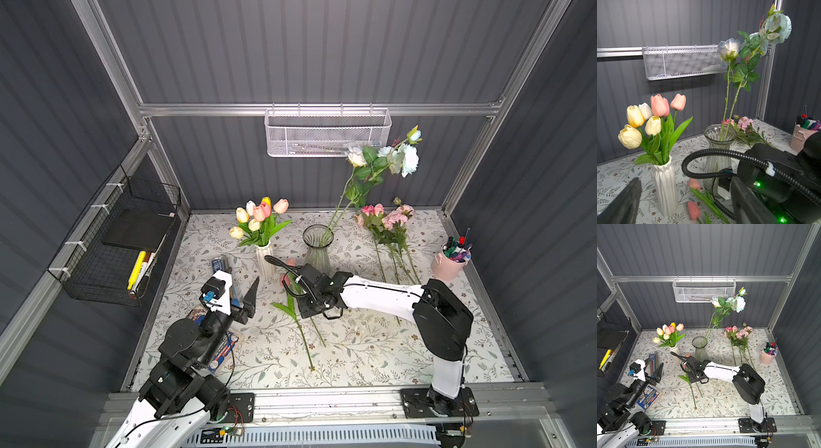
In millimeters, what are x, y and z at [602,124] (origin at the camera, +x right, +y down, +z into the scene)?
(-478, 54, 485)

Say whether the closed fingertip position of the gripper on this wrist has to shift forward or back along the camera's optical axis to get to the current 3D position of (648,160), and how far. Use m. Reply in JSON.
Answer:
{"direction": "forward", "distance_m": 0.168}

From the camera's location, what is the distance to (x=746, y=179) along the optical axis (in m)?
0.19

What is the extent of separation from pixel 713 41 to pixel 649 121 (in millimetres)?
564

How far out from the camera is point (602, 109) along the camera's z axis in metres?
0.47

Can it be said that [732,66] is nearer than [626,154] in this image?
Yes

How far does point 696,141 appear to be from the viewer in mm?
717

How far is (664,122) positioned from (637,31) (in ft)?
1.35

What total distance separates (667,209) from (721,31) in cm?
74.9

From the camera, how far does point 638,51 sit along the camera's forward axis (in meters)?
0.47

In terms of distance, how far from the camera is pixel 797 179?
7.31 inches

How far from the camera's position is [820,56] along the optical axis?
710 mm

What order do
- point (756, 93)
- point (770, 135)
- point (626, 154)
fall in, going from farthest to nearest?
point (756, 93) → point (770, 135) → point (626, 154)

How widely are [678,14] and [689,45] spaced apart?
120 mm

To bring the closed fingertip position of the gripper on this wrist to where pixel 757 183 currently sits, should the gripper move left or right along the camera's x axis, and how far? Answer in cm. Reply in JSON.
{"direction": "right", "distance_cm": 8.3}

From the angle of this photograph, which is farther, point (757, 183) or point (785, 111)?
point (785, 111)

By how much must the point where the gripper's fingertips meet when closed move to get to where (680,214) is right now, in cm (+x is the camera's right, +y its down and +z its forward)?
(-7.0, 24.5, 28.4)

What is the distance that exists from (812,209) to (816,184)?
0.135 ft

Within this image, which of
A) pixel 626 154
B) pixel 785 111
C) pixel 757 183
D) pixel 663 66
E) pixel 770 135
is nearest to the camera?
pixel 757 183

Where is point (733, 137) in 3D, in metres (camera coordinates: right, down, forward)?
(0.066, 0.070, 0.389)

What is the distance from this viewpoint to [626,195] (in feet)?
0.22

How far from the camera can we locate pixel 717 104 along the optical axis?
0.80 m

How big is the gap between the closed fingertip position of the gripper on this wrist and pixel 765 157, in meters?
0.14

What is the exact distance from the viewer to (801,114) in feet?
2.70

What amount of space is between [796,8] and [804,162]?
32.83 inches

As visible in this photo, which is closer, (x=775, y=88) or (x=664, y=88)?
(x=664, y=88)

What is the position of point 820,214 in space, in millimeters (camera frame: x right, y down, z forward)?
(141, 125, 195)
